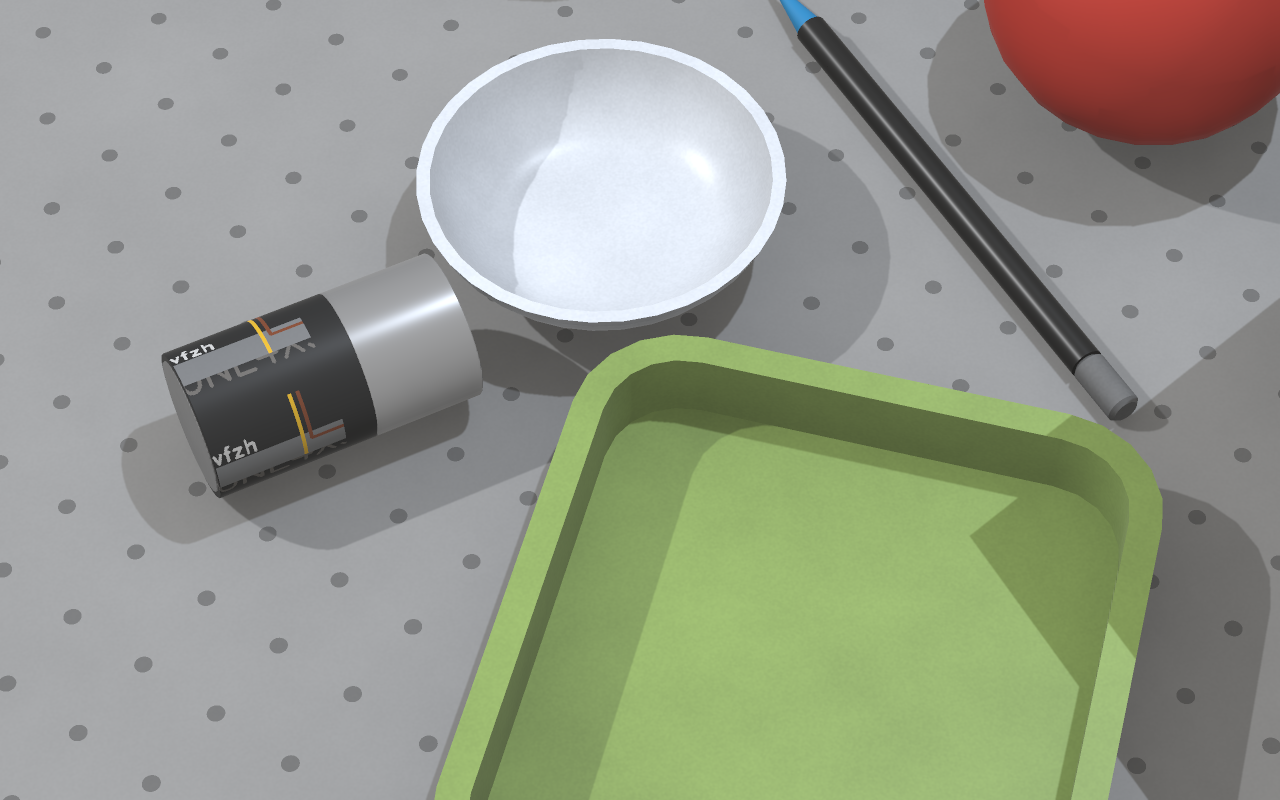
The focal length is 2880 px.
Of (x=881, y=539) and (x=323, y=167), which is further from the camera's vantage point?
(x=323, y=167)

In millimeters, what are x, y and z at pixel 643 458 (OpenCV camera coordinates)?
(1, 13, 621)

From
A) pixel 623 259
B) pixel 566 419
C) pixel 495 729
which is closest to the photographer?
pixel 495 729

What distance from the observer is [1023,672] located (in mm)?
589

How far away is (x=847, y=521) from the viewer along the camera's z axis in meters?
0.611

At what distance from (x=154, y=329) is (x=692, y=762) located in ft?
0.538

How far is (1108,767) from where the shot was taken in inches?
21.89

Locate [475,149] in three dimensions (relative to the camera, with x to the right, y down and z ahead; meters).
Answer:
(-0.038, -0.057, 0.660)

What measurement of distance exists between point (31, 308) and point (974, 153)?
0.220m

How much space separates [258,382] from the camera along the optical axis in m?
0.598

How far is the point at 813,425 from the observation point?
2.038ft

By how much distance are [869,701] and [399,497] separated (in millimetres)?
112

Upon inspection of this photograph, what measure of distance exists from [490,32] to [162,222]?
9.4cm

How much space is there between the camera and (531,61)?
2.177 feet

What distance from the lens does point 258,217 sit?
2.182 ft

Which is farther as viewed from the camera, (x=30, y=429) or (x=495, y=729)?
(x=30, y=429)

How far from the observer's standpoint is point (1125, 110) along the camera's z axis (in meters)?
0.639
